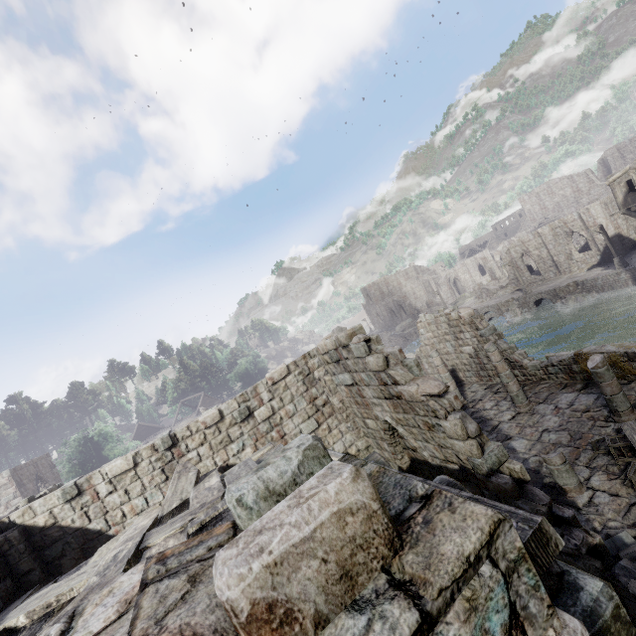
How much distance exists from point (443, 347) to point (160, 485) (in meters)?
17.1

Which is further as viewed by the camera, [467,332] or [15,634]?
[467,332]

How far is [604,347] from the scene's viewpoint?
1310 centimetres

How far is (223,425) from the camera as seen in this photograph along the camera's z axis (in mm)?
10031

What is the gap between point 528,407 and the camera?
45.6 ft

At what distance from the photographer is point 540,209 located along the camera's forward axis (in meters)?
58.3

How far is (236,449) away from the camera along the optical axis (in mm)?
10039

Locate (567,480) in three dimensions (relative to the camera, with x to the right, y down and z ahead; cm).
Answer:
(704, 457, 895)

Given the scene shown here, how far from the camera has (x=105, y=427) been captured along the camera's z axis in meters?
38.2

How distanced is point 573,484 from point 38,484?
3884 cm

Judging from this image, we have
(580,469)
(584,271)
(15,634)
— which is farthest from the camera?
(584,271)

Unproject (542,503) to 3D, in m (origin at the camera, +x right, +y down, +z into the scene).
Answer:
(4.29, 3.55, 6.09)

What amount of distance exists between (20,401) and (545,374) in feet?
293

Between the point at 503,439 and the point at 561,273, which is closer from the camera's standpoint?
the point at 503,439

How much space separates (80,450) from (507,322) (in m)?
53.5

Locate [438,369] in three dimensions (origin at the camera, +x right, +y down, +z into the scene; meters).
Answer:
(6.59, 2.79, 17.34)

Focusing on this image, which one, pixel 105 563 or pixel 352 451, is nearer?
pixel 105 563

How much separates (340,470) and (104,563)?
5747 millimetres

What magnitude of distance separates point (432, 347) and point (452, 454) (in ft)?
48.1

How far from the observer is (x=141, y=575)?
4.53 ft

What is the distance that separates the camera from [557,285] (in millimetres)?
36719

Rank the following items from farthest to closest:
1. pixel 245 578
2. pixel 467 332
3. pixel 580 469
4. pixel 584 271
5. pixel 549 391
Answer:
pixel 584 271 > pixel 467 332 > pixel 549 391 > pixel 580 469 > pixel 245 578

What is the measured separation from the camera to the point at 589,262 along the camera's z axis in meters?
37.4
